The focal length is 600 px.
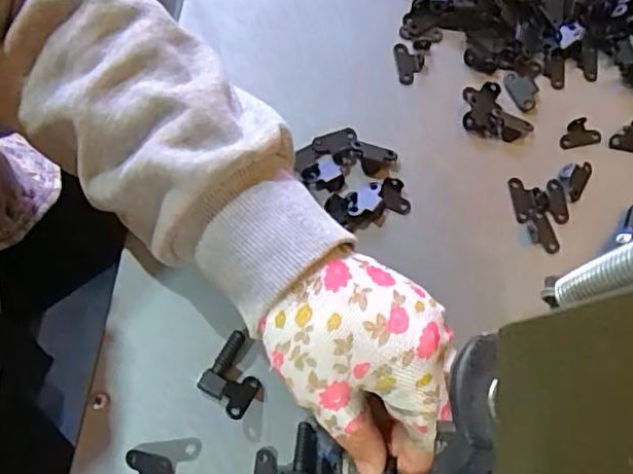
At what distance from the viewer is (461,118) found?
15.18 inches

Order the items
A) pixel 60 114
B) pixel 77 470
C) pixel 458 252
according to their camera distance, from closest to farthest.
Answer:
pixel 60 114, pixel 77 470, pixel 458 252

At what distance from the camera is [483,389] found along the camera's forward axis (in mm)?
131

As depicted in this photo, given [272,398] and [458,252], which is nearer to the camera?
[272,398]

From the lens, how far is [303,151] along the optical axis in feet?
1.187

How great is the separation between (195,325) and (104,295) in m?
0.329

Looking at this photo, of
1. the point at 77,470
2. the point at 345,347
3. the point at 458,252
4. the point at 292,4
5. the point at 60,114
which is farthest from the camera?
the point at 292,4

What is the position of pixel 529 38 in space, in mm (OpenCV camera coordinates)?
(143, -133, 404)

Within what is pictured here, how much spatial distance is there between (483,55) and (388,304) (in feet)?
0.740

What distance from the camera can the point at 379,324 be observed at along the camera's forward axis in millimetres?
246

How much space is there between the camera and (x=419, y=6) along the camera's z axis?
15.87 inches

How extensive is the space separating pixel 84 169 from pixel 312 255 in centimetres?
11.9

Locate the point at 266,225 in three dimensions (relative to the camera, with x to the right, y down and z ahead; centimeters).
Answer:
(-2.2, -0.5, 26.0)

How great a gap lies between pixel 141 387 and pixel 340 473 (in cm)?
11.3

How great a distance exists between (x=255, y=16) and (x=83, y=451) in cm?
27.9

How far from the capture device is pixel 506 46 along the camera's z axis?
0.401m

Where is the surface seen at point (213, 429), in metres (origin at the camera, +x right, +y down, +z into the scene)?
(-0.054, 0.101, 0.312)

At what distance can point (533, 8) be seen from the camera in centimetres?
40.7

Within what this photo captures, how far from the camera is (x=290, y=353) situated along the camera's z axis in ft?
0.839

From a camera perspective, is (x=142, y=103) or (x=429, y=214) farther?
(x=429, y=214)

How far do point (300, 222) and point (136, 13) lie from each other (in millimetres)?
127

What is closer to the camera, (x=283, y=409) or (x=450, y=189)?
(x=283, y=409)

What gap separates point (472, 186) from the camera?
36.8 centimetres
